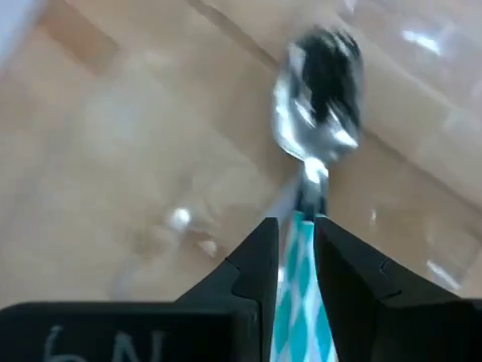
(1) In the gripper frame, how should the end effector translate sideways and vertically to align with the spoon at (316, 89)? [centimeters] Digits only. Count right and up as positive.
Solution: (0.9, 4.1)
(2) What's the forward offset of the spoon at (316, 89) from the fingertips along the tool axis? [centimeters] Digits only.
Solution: 5.1
